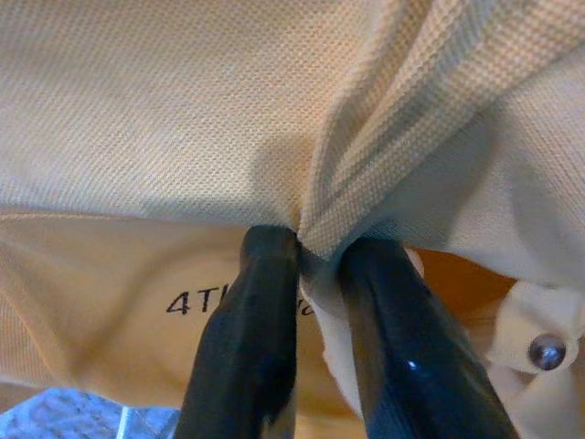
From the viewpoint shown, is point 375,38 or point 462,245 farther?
point 462,245

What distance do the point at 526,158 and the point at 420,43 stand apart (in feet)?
0.101

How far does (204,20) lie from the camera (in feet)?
0.224

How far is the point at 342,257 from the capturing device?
0.080 metres

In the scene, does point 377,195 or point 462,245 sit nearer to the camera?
point 377,195

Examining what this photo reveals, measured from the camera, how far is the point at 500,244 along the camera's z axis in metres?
0.090

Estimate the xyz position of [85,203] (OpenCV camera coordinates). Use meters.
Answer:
(-0.050, -0.003, 0.088)

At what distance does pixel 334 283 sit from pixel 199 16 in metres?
0.061

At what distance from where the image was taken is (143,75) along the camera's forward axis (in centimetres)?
7.2

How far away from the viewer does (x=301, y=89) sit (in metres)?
0.073

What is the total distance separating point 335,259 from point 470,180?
33mm

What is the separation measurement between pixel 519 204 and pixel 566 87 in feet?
0.089

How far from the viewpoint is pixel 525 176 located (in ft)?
0.241

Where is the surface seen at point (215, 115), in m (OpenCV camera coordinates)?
(-0.017, -0.021, 0.076)

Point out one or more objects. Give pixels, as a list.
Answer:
- metal snap button (547, 349)

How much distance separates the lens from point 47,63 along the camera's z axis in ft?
0.235

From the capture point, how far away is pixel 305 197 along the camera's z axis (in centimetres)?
7.6
